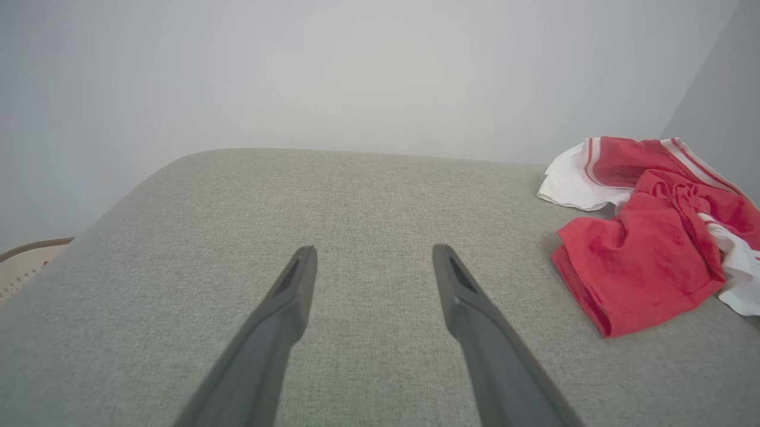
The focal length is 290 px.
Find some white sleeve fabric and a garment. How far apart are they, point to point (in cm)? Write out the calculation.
White sleeve fabric: pixel (568, 188), depth ≈ 35.3 cm
Garment: pixel (645, 261), depth ≈ 23.9 cm
Difference in the image plane ≈ 6.9 cm
Depth difference = 35.3 - 23.9 = 11.4 cm
Distance = √(difference in the image plane² + depth difference²) = √(6.9² + 11.4²) = 13.3 cm
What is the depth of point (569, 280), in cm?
23.9
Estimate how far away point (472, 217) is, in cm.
30.5
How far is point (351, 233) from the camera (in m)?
0.277
